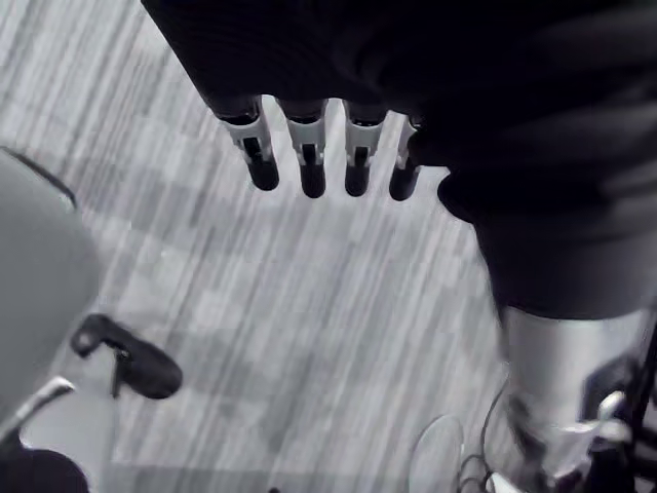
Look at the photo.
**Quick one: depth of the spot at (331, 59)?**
6.8 centimetres

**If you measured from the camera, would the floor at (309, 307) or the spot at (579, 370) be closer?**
The spot at (579, 370)

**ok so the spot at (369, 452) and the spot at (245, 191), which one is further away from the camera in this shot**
The spot at (369, 452)

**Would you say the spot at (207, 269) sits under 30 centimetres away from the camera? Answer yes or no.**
No

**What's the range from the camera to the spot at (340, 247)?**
70.8 centimetres

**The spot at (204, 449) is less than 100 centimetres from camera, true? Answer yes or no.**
Yes

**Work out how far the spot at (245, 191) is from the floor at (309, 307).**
28.6 centimetres

